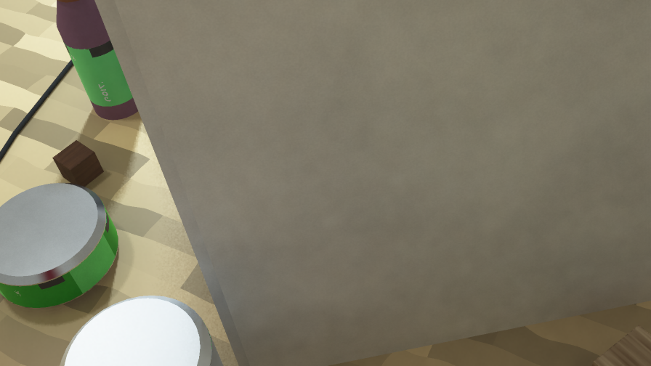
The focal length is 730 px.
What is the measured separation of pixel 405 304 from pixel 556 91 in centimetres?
15.1

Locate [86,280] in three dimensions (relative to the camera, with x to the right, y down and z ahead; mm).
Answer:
(-154, 63, 473)

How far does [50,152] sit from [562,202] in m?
0.401

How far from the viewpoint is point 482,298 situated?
0.406 metres

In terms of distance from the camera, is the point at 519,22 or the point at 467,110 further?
the point at 467,110

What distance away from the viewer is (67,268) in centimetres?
45.8

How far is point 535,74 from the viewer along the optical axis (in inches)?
11.35

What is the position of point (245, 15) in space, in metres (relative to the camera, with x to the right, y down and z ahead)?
(-0.027, -0.056, 0.247)

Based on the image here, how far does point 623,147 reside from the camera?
1.082 ft

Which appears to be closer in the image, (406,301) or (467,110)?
(467,110)

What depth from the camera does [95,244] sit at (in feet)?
1.542

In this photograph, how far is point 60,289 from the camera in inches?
18.30

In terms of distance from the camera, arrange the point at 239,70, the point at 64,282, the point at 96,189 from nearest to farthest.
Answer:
1. the point at 239,70
2. the point at 64,282
3. the point at 96,189

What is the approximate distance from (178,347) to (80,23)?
308 millimetres

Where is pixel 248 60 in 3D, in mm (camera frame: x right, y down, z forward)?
(-27, -43, 260)

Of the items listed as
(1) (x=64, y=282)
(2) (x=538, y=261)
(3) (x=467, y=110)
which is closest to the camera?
(3) (x=467, y=110)

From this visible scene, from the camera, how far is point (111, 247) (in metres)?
0.490

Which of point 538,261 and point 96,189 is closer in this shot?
point 538,261

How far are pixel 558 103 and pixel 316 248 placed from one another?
12.7 centimetres

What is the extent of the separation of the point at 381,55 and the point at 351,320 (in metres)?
0.179

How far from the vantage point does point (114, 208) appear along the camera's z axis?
532mm

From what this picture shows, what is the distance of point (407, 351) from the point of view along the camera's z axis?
433mm

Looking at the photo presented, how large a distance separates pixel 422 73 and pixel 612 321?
0.779 feet
